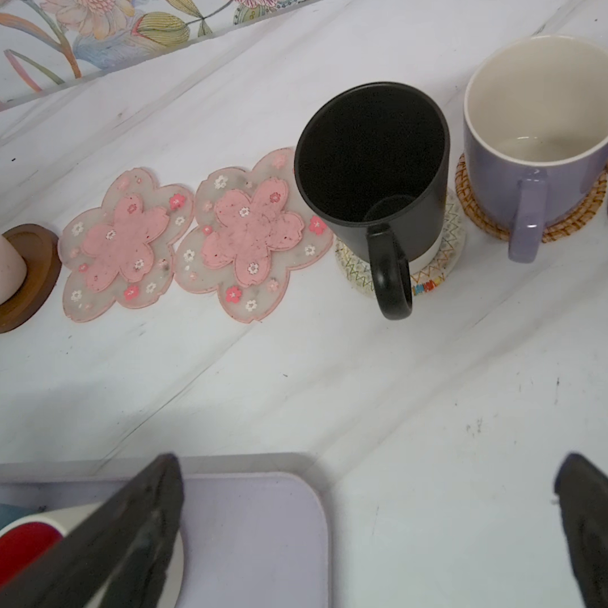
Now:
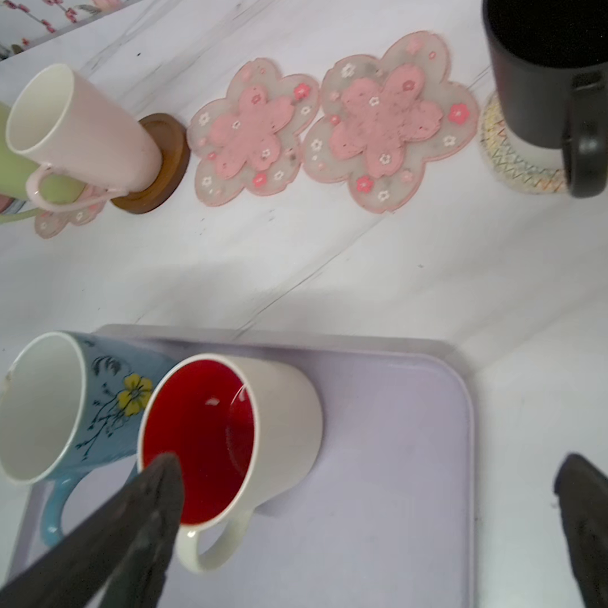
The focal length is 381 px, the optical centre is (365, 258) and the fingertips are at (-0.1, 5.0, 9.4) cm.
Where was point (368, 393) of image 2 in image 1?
[231, 520]
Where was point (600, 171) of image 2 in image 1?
[399, 299]
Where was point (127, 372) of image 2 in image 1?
out of view
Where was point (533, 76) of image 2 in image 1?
[338, 225]
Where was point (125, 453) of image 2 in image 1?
out of view
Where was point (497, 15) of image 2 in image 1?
[305, 174]
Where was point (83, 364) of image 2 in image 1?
out of view
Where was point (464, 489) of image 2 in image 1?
out of view
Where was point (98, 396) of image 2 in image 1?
out of view
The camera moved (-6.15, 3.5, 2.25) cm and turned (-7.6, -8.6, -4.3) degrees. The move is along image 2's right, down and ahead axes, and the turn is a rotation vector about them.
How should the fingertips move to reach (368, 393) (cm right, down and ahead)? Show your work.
Match in image 1: (231, 520)
Lens distortion: small
Corrected for the turn = (231, 520) rotated by (7.6, 8.6, 4.3) degrees = (285, 435)
Shift in x = 285 - 368 = -83 px
Pixels from centre = 285 - 365 = -80 px
Depth = (focal length * move right - pixels from centre * move ahead) / shift = (381 * (-6.15) - (-80) * 2.25) / (-83) = (-2343.15 - (-180)) / (-83) = -2163.15 / (-83) = 26.1 cm
Right of the camera ~ 0.2 cm
Down from the camera ~ 8.7 cm
From the fingertips = (right, down, depth) - fingertips = (0.2, 8.7, 26.1) - (-0.1, 5.0, 9.4) = (0.3, 3.7, 16.7) cm
Between the fingers? no
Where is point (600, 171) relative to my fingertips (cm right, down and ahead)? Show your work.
Match in image 1: (399, 299)
Lens distortion: small
Corrected for the turn = (399, 299) rotated by (7.6, 8.6, 4.3) degrees = (456, 253)
Shift in x = 456 - 600 = -144 px
Pixels from centre = 456 - 365 = 91 px
Depth = (focal length * move right - pixels from centre * move ahead) / shift = (381 * (-6.15) - 91 * 2.25) / (-144) = (-2343.15 - 204.75) / (-144) = -2547.9 / (-144) = 17.7 cm
Right of the camera ~ 11.0 cm
Down from the camera ~ -3.8 cm
From the fingertips = (right, down, depth) - fingertips = (11.0, -3.8, 17.7) - (-0.1, 5.0, 9.4) = (11.1, -8.8, 8.3) cm
Between the fingers? no
